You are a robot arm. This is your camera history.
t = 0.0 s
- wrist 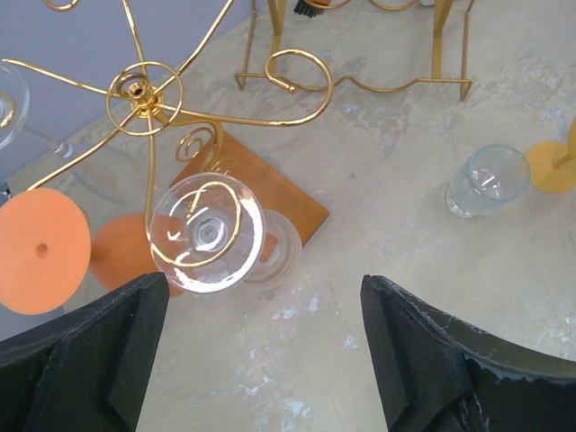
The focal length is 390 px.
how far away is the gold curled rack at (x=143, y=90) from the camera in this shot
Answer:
The distance from the camera to the gold curled rack at (x=143, y=90) is 26.0cm.
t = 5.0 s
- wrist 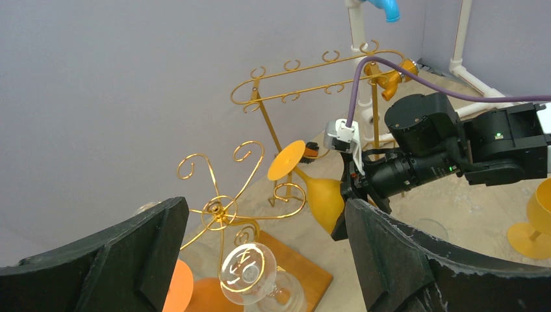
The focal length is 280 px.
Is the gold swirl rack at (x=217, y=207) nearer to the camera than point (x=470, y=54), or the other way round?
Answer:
Of the gold swirl rack at (x=217, y=207) and point (x=470, y=54), the one nearer the lens is the gold swirl rack at (x=217, y=207).
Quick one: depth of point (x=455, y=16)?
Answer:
The camera is separated from point (x=455, y=16) by 82.7cm.
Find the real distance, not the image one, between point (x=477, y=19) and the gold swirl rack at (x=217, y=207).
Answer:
Measured in 3D, the distance from point (x=477, y=19) to the gold swirl rack at (x=217, y=207) is 86.4cm.
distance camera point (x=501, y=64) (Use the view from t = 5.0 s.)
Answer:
Point (x=501, y=64) lies at roughly 79.1cm from the camera.
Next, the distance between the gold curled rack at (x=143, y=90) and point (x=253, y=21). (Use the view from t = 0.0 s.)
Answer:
The actual distance between the gold curled rack at (x=143, y=90) and point (x=253, y=21) is close to 45.9cm.
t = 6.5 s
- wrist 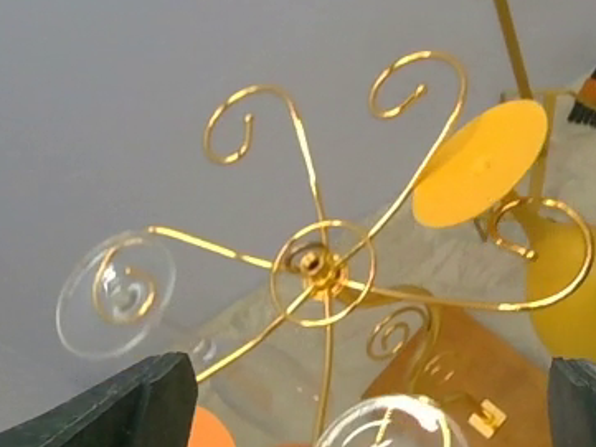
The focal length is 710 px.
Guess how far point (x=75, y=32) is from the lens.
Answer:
Point (x=75, y=32) lies at roughly 55.6cm from the camera.
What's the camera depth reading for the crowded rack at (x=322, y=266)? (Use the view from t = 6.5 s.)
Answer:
Along the camera's viewing axis, the crowded rack at (x=322, y=266) is 36.5cm out.
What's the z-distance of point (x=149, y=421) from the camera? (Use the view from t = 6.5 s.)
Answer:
The depth of point (x=149, y=421) is 12.4cm.
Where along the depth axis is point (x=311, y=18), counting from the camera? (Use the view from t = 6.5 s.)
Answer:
Along the camera's viewing axis, point (x=311, y=18) is 60.8cm out.
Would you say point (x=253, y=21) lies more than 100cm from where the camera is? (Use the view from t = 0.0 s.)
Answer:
no
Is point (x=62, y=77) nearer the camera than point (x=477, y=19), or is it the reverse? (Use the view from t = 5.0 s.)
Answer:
Of point (x=62, y=77) and point (x=477, y=19), the camera is closer to point (x=62, y=77).
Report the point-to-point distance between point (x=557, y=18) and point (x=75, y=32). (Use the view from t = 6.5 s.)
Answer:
The distance separating point (x=557, y=18) and point (x=75, y=32) is roughly 44.6cm.
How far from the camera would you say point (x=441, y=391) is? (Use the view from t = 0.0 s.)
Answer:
Point (x=441, y=391) is at a depth of 7.7cm.
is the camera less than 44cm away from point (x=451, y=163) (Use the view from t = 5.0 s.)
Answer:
yes
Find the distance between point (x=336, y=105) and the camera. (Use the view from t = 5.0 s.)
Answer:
The z-distance from the camera to point (x=336, y=105) is 88.8cm.
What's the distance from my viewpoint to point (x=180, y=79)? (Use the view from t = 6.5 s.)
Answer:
Point (x=180, y=79) lies at roughly 60.9cm from the camera.
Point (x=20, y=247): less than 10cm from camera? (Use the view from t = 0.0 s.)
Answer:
no
